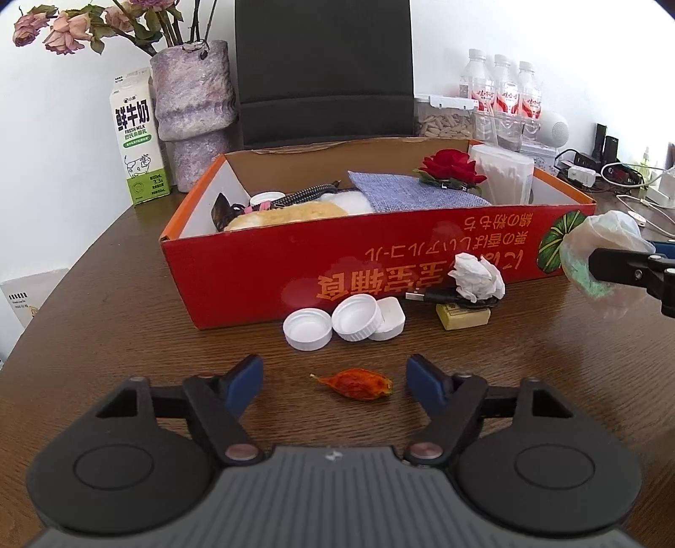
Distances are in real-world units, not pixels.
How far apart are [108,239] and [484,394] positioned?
45.8 cm

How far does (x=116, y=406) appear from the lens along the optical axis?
7.4 cm

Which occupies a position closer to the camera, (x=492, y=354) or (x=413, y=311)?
(x=492, y=354)

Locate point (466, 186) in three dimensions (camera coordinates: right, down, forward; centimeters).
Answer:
(12.1, -8.8, 26.3)

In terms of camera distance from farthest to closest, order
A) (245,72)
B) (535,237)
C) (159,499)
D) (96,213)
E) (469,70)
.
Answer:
(96,213) > (469,70) > (245,72) > (535,237) > (159,499)

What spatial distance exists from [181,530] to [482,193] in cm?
32.3

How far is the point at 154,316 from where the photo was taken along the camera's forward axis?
21.7cm

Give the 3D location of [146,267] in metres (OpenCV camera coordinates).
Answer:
(-0.192, -0.014, 0.280)

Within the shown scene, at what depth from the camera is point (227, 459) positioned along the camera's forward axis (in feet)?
0.182

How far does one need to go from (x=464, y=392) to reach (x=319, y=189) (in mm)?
219

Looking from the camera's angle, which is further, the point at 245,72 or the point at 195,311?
the point at 245,72

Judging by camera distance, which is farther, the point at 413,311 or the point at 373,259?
the point at 413,311

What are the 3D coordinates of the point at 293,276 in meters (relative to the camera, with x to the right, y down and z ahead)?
(-0.024, -0.003, 0.185)

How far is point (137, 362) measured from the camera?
0.179 metres

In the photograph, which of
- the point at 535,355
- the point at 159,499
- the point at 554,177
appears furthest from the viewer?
the point at 554,177

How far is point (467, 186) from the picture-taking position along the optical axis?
0.264 meters

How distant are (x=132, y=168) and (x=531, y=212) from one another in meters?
0.549

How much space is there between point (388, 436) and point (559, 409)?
8.6 centimetres

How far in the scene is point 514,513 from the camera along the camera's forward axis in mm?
36

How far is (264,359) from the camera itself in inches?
7.13

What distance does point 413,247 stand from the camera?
185mm

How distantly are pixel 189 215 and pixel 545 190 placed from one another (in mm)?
318

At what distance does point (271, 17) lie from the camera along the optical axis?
1.058ft
